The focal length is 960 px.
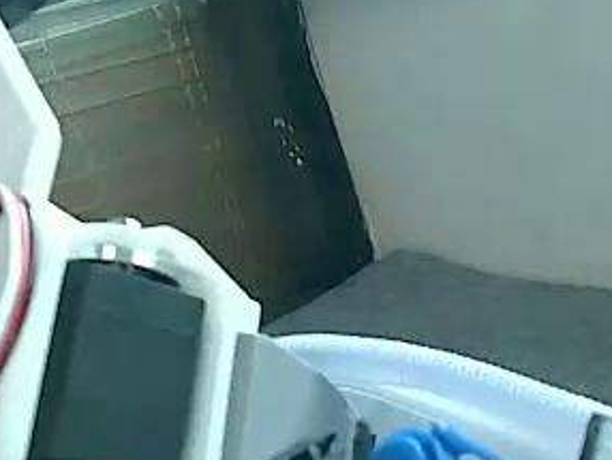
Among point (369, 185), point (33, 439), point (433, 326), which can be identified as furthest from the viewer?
point (369, 185)

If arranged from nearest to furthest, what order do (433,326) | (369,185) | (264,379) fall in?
(264,379), (433,326), (369,185)

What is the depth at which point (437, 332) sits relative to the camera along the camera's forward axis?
63.8cm

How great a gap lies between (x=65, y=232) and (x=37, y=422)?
2.7cm

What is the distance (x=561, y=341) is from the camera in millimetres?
569

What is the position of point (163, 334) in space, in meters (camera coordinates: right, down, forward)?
(-0.021, 0.016, 0.151)

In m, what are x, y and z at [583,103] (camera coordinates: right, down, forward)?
(0.163, -0.075, 0.557)

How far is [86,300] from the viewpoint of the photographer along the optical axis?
0.465 ft

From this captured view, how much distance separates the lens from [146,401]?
14.7 cm

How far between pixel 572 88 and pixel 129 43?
0.317 m

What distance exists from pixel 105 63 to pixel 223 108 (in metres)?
0.089

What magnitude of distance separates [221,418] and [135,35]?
583 millimetres

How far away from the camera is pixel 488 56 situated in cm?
59.7

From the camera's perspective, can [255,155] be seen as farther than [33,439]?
Yes

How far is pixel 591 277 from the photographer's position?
24.51 inches

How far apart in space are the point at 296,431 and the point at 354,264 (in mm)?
635

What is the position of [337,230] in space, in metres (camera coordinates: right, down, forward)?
(0.025, 0.000, 0.785)

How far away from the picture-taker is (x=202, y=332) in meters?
0.158

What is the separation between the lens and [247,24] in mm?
735

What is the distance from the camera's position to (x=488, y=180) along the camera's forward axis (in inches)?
25.74

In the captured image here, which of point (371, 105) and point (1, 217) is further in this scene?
point (371, 105)

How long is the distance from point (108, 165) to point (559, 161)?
12.38 inches

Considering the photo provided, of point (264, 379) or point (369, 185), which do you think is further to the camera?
point (369, 185)
